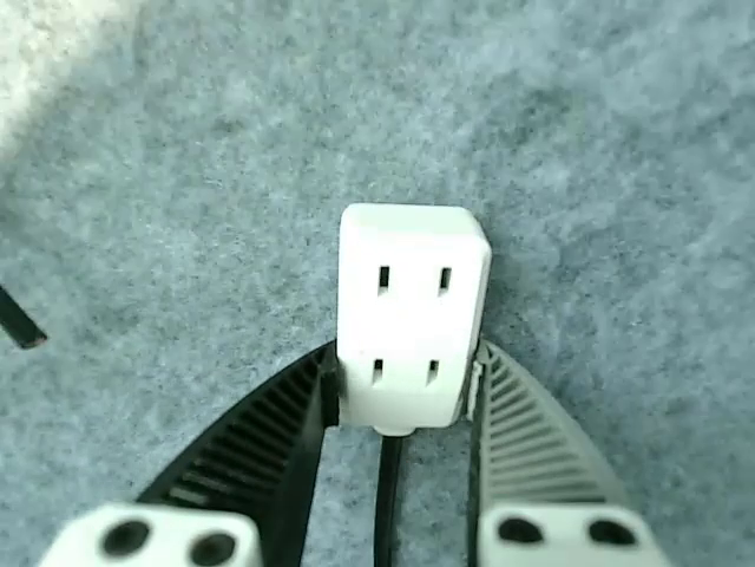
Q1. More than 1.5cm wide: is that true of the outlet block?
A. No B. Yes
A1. B

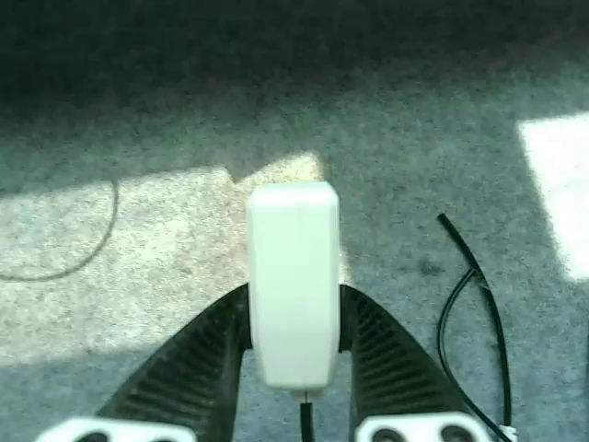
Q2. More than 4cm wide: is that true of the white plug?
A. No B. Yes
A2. A

